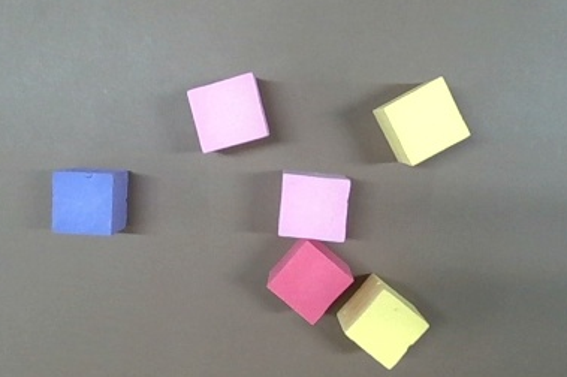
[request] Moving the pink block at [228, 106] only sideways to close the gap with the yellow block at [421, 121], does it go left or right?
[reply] Right.
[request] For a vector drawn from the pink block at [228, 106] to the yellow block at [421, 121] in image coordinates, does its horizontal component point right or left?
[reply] Right.
